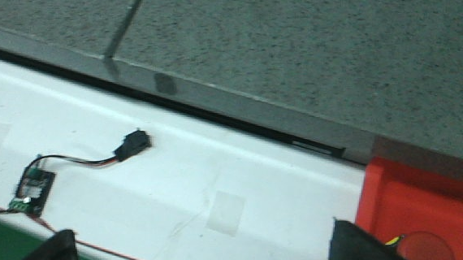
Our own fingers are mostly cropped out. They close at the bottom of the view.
Query: Going 40 cm along the direction the fingers point: short of the red tray near [406, 200] still? (Y/N)
Result: N
Query: What's the horizontal offset of the red tray near [406, 200] from the tool tip in this view?
Result: 19.0 cm right
